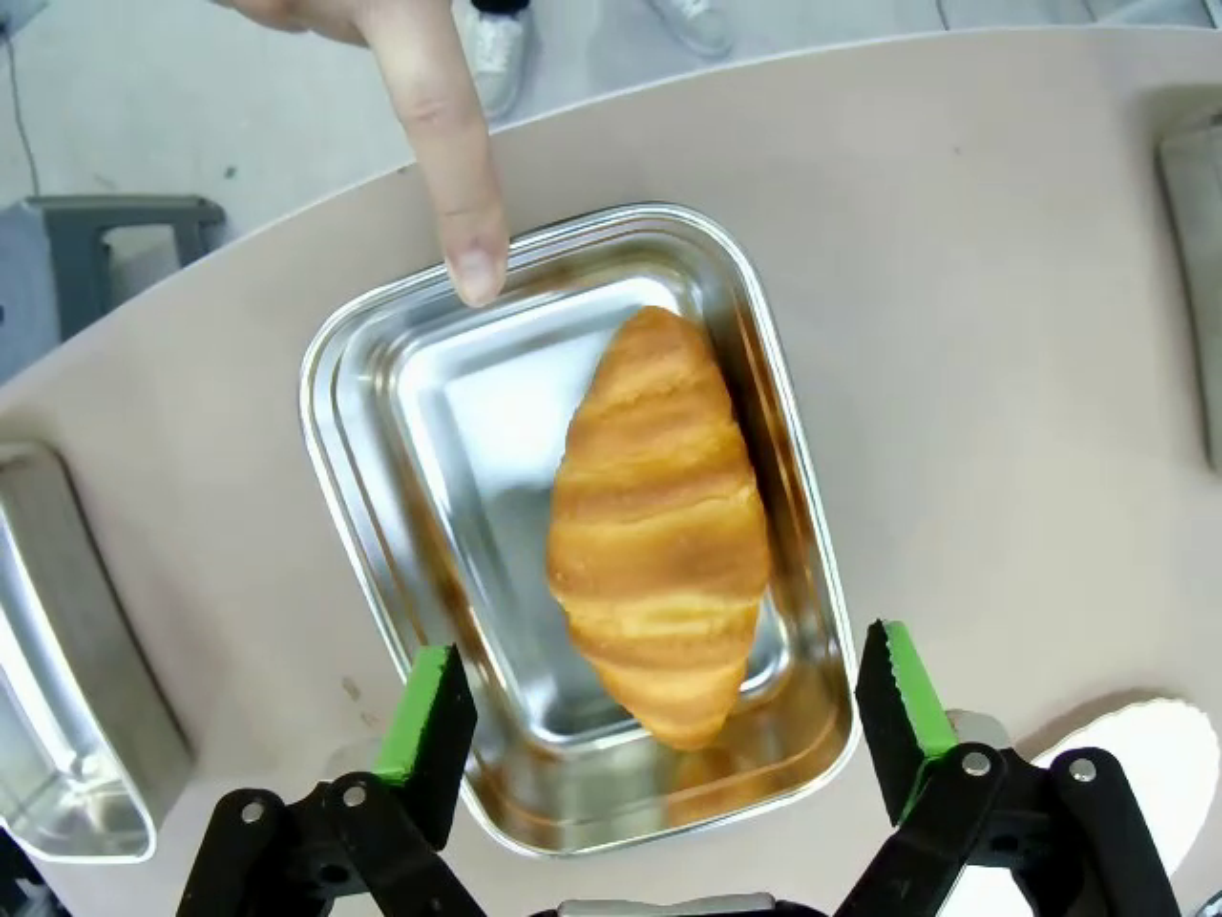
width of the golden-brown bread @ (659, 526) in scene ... 6.7 centimeters.
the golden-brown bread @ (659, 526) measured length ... 11.6 centimeters.
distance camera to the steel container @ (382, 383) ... 21.3 centimeters.
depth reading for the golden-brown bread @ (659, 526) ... 19.3 centimeters.
